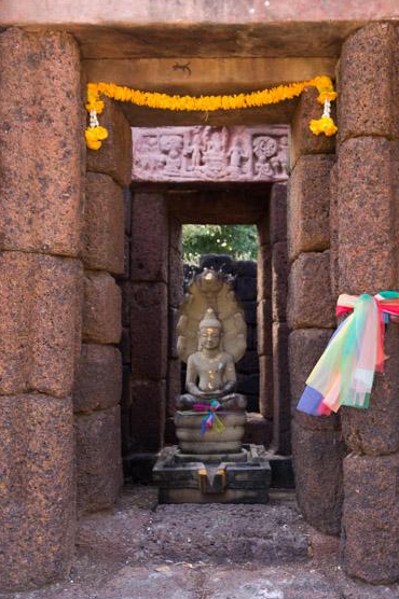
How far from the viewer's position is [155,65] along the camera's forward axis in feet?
12.9

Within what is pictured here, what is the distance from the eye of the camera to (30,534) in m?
3.22

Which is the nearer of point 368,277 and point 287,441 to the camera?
point 368,277

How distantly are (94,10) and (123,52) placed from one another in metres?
0.37

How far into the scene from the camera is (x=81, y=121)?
3705mm

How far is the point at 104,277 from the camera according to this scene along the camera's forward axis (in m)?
4.08

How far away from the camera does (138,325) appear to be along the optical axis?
623cm

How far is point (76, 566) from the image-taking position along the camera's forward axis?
3.43 meters

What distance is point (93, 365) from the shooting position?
3971 millimetres

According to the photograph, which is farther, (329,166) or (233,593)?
(329,166)

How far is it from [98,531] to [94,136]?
99.0 inches

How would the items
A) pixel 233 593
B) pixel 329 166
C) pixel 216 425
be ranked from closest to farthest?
1. pixel 233 593
2. pixel 329 166
3. pixel 216 425

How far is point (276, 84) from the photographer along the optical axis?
12.9ft

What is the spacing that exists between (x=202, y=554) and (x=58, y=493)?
986 millimetres

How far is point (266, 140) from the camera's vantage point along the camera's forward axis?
624 centimetres

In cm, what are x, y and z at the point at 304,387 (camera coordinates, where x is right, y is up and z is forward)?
(68, -57, 386)

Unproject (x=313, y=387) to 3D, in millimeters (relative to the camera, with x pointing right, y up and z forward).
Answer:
(624, -482, 3266)

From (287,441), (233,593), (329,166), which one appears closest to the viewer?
(233,593)

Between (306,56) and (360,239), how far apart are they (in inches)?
54.2

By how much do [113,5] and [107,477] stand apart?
2.95 metres

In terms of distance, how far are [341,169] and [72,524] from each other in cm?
258

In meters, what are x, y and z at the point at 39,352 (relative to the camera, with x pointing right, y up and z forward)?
(-0.88, -0.29, 3.31)

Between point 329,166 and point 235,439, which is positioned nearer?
point 329,166
